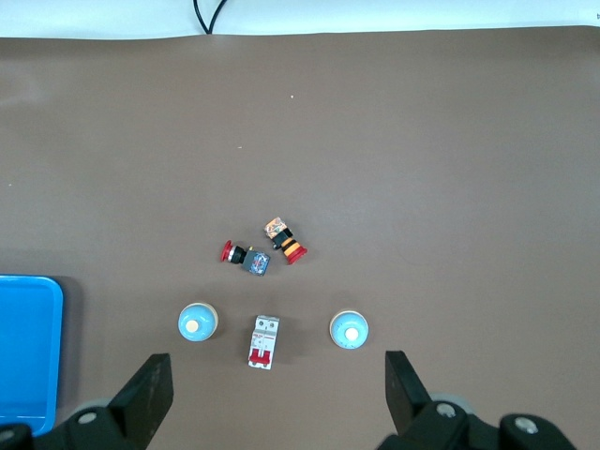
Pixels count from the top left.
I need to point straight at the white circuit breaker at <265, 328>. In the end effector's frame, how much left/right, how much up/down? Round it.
4 centimetres left, 15 centimetres down

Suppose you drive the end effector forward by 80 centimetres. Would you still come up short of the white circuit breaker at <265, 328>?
nope

